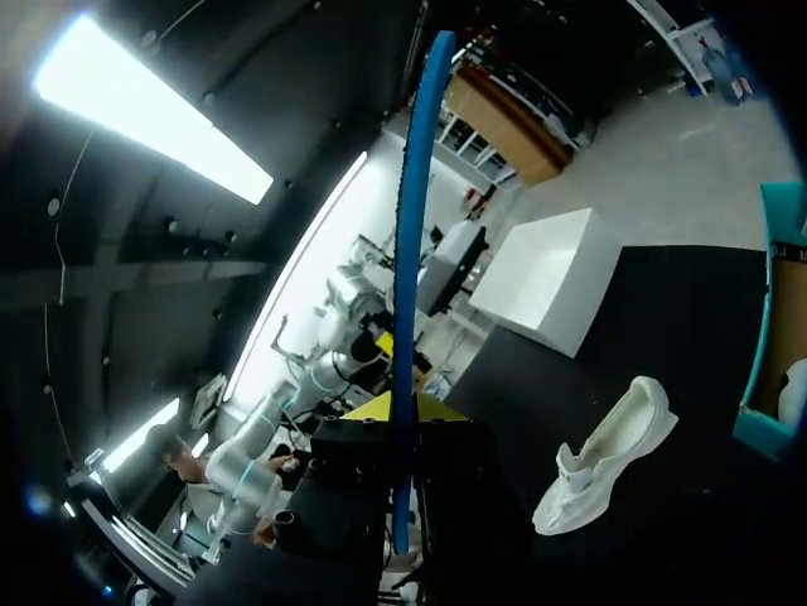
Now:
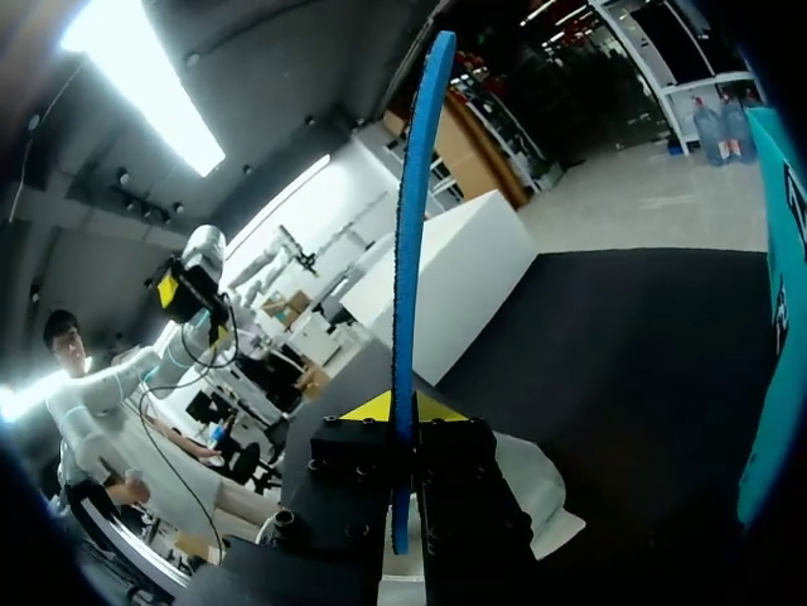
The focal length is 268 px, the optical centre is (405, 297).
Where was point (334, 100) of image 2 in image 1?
[353, 98]
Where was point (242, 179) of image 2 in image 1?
[287, 194]
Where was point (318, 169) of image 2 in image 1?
[358, 168]
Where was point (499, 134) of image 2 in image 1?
[528, 99]
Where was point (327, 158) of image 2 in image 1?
[364, 155]
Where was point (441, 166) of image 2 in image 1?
[478, 138]
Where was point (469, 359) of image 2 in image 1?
[591, 336]
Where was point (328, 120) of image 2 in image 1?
[354, 119]
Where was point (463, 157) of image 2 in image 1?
[500, 128]
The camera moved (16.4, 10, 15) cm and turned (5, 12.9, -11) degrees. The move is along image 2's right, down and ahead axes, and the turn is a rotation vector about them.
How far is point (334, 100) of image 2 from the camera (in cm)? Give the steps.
In image 1: (353, 98)
Lens distortion: too large to triangulate
Estimated depth: about 401.3 cm
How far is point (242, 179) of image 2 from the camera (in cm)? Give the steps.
In image 1: (287, 194)
Lens distortion: too large to triangulate
Estimated depth: about 393.7 cm
